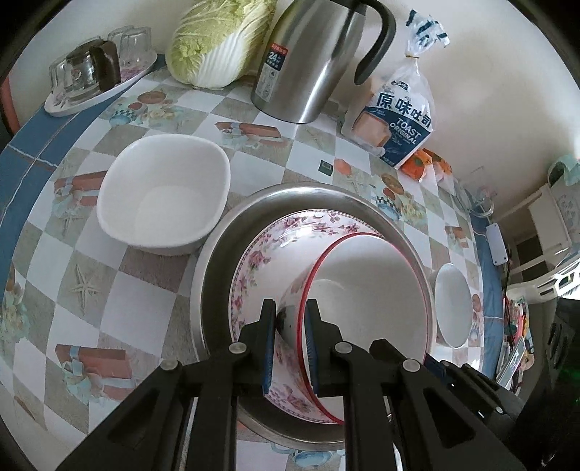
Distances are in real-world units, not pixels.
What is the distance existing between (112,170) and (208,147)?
0.293 feet

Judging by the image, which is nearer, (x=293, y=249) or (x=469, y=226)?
(x=293, y=249)

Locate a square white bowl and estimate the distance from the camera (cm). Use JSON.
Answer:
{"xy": [163, 192], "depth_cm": 20.4}

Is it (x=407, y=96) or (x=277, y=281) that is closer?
(x=277, y=281)

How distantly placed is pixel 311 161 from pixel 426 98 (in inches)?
8.74

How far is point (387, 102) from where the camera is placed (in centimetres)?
25.4

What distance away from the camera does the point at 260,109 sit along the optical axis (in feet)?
0.99

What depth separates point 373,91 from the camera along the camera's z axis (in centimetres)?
25.0

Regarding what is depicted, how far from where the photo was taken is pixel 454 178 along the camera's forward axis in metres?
0.47

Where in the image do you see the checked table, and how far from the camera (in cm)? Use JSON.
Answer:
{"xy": [109, 283], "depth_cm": 15.5}

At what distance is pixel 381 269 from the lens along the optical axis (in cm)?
15.2

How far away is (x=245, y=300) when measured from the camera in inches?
5.98

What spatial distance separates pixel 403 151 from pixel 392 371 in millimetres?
367

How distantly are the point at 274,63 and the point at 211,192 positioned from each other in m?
0.22

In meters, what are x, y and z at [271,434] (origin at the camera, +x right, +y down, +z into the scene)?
(-0.011, 0.116, 0.103)

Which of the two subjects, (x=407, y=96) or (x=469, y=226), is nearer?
(x=407, y=96)

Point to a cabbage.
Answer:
(221, 40)

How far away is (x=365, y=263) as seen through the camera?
6.03 inches

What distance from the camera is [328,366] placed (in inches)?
2.82

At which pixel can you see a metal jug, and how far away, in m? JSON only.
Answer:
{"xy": [315, 58], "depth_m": 0.215}

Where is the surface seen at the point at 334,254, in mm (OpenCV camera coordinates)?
(30, 3, 146)
